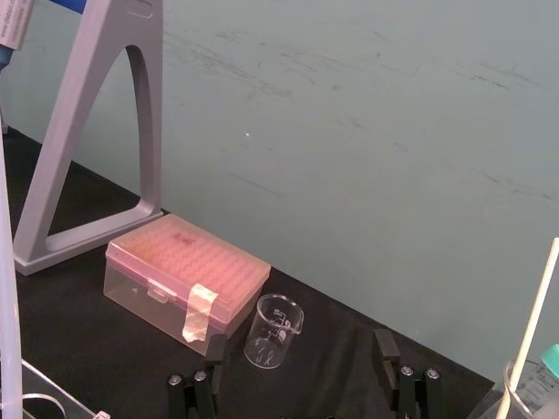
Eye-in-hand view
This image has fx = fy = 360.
How far off is pixel (74, 168) from whoever took this picture?
Answer: approx. 0.475 m
I want to know how far pixel (545, 376) is from the camera.
Answer: approx. 0.220 m
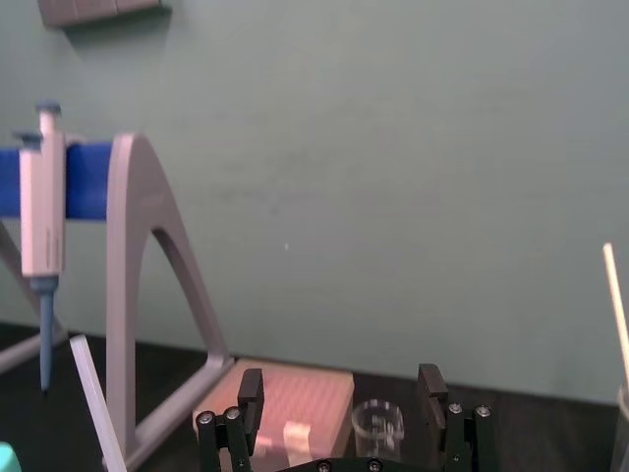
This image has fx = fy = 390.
How far off is pixel (164, 29) from whoever took this picture?
Answer: approx. 0.683 m
I want to know how far pixel (599, 367) is from the camera.
Answer: approx. 0.610 m
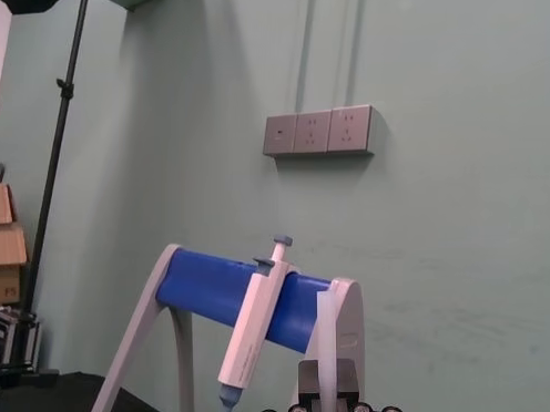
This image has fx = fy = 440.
How far off is pixel (155, 228) from whoever took this picture?
Answer: approx. 1.257 m
I want to know how far pixel (74, 7) is from the camera.
Answer: approx. 1.940 m
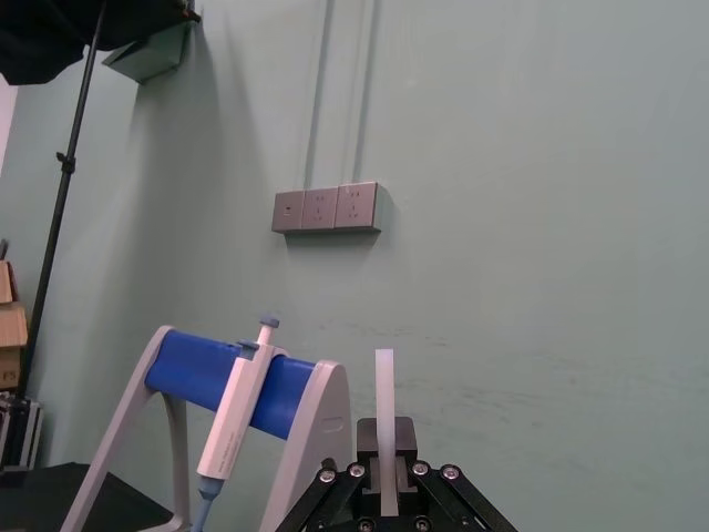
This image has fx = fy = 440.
How far off is pixel (644, 444) from whoever took this picture?
Answer: approx. 0.549 m
I want to know how far pixel (48, 437) is from the camera.
Answer: approx. 1.461 m
